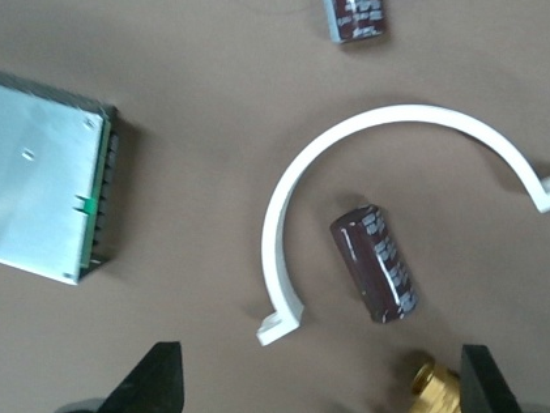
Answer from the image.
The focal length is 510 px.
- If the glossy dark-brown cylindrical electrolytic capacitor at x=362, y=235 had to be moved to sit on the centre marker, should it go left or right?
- Left.
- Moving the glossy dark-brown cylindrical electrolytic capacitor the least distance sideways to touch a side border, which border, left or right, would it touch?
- Right.
